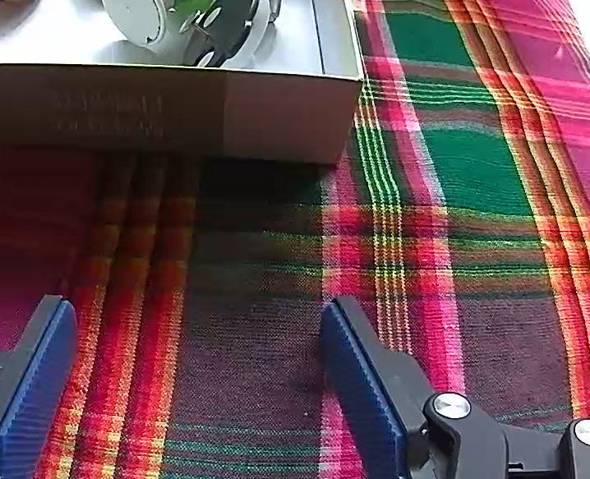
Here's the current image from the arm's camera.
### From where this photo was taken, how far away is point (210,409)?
12 centimetres

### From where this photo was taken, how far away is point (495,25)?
23 centimetres

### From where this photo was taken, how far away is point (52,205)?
14 centimetres

